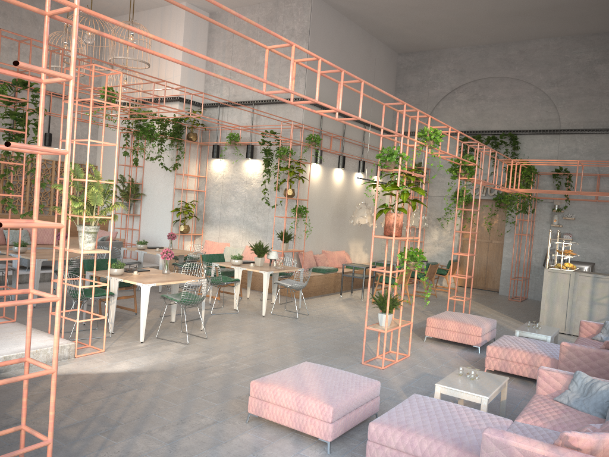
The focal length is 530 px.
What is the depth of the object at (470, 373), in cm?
545.1
